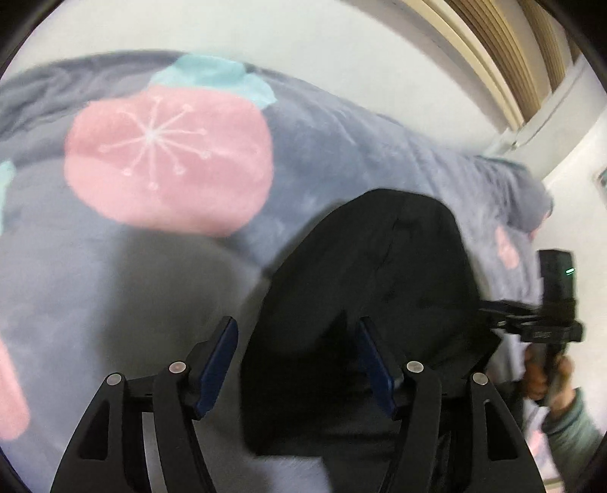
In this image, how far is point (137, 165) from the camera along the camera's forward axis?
0.442ft

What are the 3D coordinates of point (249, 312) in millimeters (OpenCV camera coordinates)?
(-31, 33, 141)

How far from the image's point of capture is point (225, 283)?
141 millimetres

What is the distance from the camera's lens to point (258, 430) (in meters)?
0.108

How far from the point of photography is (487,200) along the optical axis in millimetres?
403

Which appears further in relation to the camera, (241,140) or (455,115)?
(455,115)

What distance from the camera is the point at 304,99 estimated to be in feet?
0.746

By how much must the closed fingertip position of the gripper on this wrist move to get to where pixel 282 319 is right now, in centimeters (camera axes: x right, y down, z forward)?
(-1.0, 0.1, 0.3)

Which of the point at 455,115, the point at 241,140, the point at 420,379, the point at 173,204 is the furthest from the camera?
the point at 455,115

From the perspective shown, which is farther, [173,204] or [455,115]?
[455,115]

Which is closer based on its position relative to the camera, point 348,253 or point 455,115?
point 348,253

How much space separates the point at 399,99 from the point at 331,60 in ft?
0.510

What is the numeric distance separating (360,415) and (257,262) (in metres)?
0.118

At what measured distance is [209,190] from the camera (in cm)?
15.6

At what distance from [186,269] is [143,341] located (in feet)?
0.171

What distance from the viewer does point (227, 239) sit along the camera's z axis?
0.501 ft

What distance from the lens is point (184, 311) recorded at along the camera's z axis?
122 millimetres

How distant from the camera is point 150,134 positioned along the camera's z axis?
0.471 ft

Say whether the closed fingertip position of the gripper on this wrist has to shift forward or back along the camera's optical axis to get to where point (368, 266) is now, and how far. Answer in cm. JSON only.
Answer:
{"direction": "forward", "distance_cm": 2.5}

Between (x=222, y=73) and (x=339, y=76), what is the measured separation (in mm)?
180

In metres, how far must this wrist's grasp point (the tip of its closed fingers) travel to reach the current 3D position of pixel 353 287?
0.041

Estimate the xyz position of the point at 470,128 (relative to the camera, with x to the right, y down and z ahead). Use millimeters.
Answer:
(421, -320, 396)

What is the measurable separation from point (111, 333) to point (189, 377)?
73mm

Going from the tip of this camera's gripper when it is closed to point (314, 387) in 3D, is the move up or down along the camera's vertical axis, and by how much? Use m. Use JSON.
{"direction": "down", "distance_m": 0.038}

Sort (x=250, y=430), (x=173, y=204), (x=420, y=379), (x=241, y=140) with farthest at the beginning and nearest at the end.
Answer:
(x=241, y=140) → (x=173, y=204) → (x=250, y=430) → (x=420, y=379)

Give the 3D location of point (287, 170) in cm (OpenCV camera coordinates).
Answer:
(-1.1, -7.4, 18.9)

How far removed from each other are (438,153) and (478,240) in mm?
174
